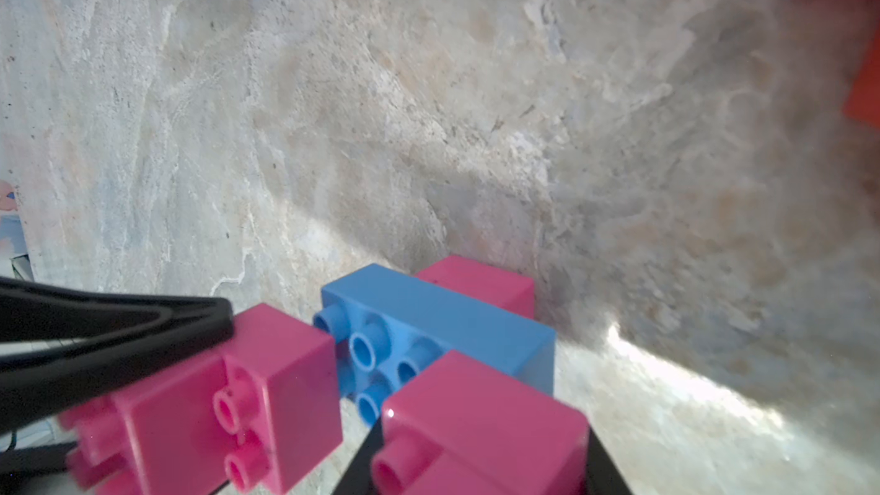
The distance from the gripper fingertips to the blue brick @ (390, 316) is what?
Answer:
3.5 cm
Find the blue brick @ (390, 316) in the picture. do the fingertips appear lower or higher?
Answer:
lower
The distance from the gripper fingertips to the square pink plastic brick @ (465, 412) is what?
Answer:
2.9 cm
